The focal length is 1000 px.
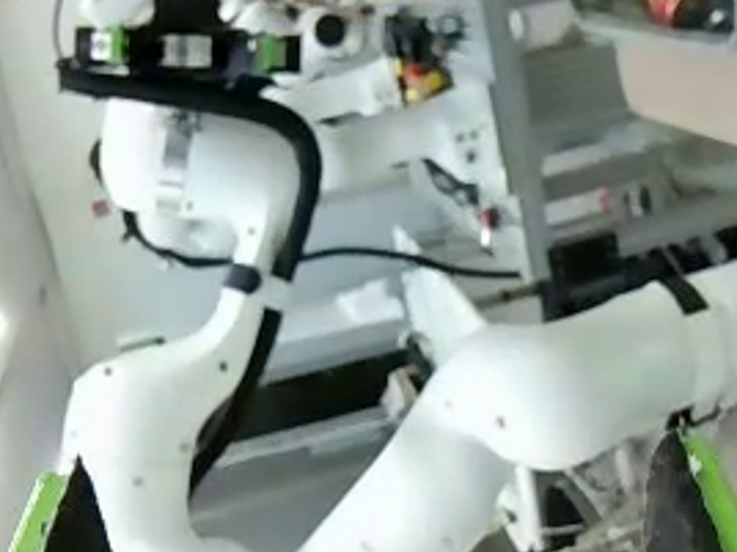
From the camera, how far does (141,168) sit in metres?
0.826

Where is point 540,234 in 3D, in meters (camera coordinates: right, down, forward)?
(0.342, -0.080, 1.982)

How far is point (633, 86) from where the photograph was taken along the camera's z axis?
0.934 meters

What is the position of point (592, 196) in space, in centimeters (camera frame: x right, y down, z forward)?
(56.0, -19.5, 246.5)

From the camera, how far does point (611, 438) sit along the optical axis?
765 mm

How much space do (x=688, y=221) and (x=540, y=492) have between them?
0.700 m

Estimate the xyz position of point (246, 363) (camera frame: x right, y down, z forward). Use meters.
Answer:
(-0.101, 0.074, 0.833)

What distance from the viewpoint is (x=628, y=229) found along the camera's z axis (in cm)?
216.1

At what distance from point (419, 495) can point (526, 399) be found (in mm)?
119

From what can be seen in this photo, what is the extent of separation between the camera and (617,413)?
0.764m

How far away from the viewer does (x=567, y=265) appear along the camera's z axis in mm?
2153

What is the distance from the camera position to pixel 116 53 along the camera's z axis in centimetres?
65.3

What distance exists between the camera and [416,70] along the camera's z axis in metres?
2.181

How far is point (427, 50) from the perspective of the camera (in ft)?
6.900

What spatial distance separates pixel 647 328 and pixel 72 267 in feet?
17.173

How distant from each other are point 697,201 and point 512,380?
1.658 metres

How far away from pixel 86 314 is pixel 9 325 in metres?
1.240

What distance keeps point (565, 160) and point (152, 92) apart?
188.4 cm
